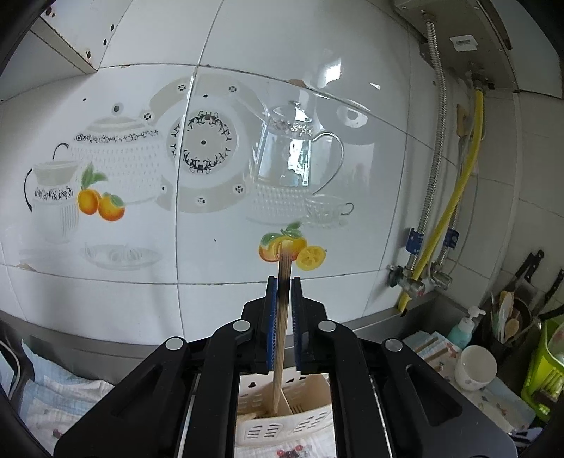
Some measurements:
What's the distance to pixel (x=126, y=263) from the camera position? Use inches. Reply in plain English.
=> Looking through the camera, pixel (x=126, y=263) is about 7.9 in away.
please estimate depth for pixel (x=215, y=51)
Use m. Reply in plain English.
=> Pixel (x=215, y=51) sits 0.170 m from the camera.
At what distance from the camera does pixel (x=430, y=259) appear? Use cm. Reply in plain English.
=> From the lens, pixel (x=430, y=259) is about 40.6 cm away.
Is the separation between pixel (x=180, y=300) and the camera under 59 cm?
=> Yes.
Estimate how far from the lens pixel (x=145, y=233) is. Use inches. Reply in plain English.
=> Seen from the camera, pixel (x=145, y=233) lies at a depth of 8.0 in.
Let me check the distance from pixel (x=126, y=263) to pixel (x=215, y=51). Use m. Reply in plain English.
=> The vector from pixel (x=126, y=263) to pixel (x=215, y=51) has a length of 0.259 m.
